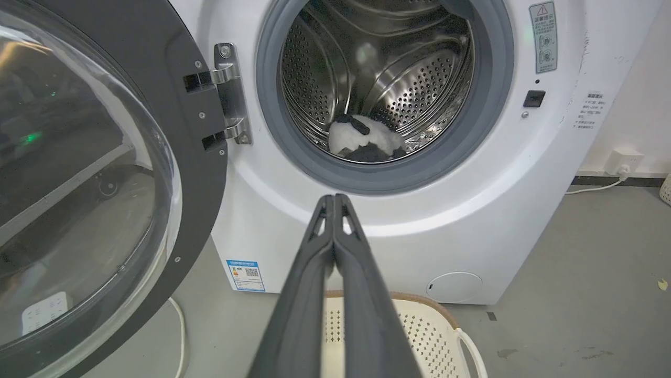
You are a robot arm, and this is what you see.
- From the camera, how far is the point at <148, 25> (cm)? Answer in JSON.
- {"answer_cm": 24.0}
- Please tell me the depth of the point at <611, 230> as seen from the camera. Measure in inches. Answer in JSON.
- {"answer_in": 30.7}
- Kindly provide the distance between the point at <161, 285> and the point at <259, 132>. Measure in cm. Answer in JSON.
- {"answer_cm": 25.0}
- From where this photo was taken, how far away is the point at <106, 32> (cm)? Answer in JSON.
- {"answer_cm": 21.5}
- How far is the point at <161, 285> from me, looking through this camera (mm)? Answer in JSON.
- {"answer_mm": 329}
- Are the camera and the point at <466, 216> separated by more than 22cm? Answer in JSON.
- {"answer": true}
